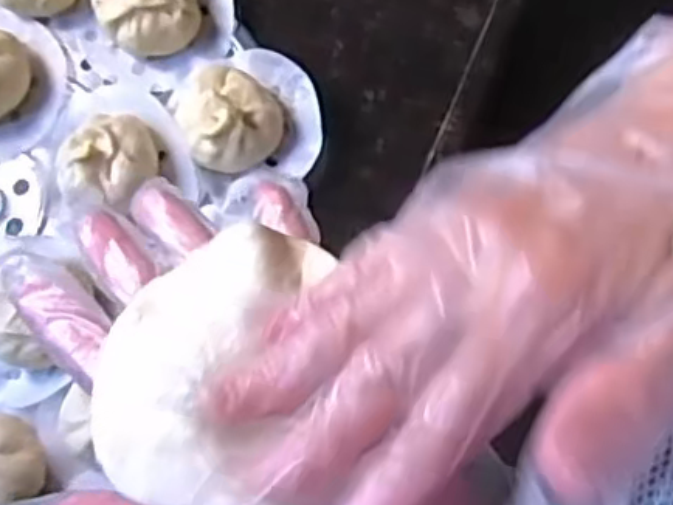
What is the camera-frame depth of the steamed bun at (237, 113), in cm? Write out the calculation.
Edge pixels: (174, 118), (287, 119)
Physical size parallel to the image plane: about 6.3 cm
Apparent size = sqrt((287 - 174)^2 + (119 - 118)^2) = 113 px
Focal length: about 890 px
Distance from the camera = focal length * physical size / apparent size = 890 * 6.3 / 113 = 49.6 cm
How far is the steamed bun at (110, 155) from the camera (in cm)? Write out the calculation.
Edge pixels: (57, 161), (163, 161)
Physical size parallel to the image plane: about 5.9 cm
Apparent size = 163 - 57 = 106 px
Distance from the camera = focal length * physical size / apparent size = 890 * 5.9 / 106 = 49.5 cm
